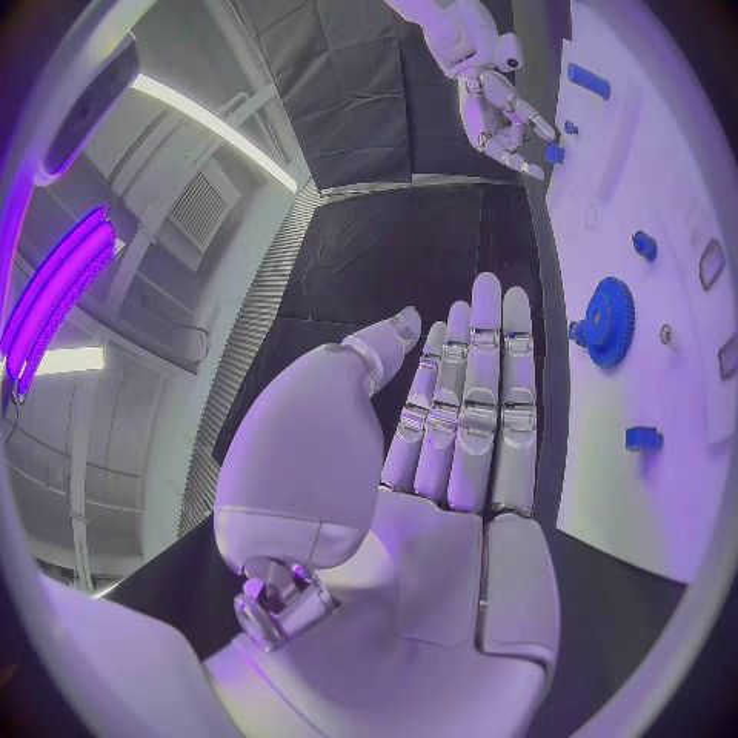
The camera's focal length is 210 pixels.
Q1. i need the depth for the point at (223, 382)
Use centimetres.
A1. approximately 115.0 centimetres

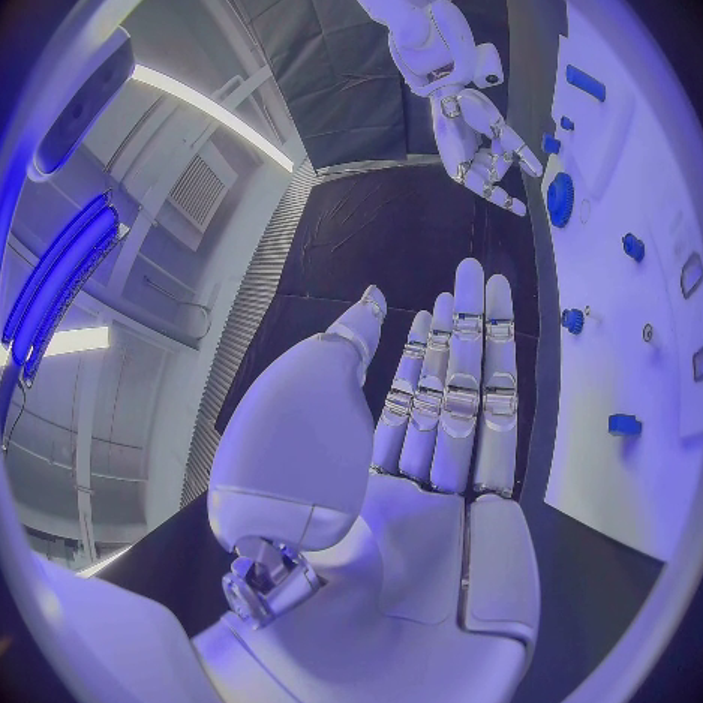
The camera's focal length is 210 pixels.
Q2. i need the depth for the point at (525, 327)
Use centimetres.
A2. approximately 55.0 centimetres

